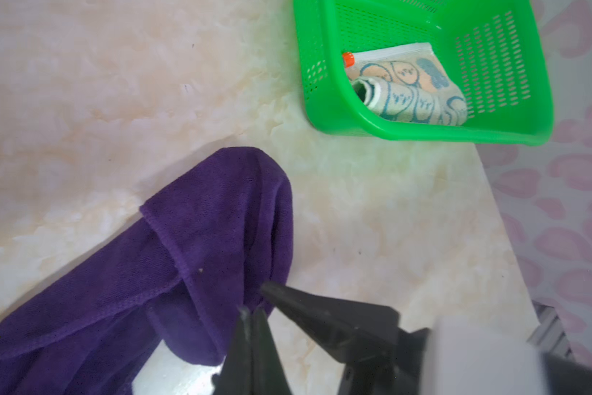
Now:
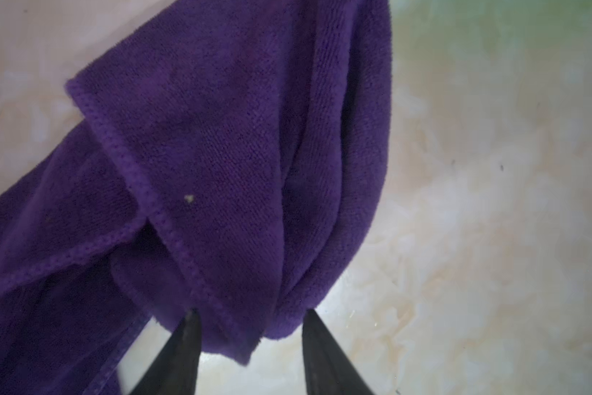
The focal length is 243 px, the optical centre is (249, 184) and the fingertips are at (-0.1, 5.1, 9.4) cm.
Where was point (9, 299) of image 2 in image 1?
[95, 326]
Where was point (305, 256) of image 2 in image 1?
[253, 300]
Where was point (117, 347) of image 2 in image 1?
[136, 364]
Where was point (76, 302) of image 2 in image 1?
[122, 330]
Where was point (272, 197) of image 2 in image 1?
[239, 271]
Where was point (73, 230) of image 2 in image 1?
[137, 285]
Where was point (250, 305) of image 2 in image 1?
[227, 327]
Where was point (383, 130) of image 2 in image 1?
[289, 240]
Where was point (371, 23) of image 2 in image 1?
[283, 195]
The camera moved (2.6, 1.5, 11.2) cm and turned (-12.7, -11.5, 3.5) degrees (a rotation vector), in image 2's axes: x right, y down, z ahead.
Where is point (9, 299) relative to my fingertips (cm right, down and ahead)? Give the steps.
Same point in image 1: (95, 326)
Lens distortion: small
Without the rotation = (95, 326) rotated by (12.7, 11.5, -3.5) degrees = (172, 258)
Disparity in x = 172 - 9 = 163 px
Pixels from centre = 172 - 249 = -77 px
Depth = (focal length * move right - pixels from centre * move ahead) / disparity = (243 * 2.6 - (-77) * 11.2) / 163 = (631.8 - (-862.4)) / 163 = 1494.2 / 163 = 9.2 cm
Right of the camera: about -9.2 cm
Down from the camera: about 4.1 cm
Offset = (right, down, depth) - fingertips = (-9.2, 4.1, 9.2) - (-0.1, 5.1, 9.4) = (-9.1, -1.0, -0.2) cm
Is that point where the fingertips would close? no
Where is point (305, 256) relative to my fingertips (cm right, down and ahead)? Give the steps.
Same point in image 1: (253, 300)
Lens distortion: small, but non-square pixels can throw off triangulation
Estimated depth: about 10.4 cm
Right of the camera: about 2.4 cm
Down from the camera: about 2.9 cm
Offset = (right, down, depth) - fingertips = (2.4, 2.9, 10.4) - (-0.1, 5.1, 9.4) = (2.5, -2.2, 1.0) cm
Is that point where the fingertips would close? no
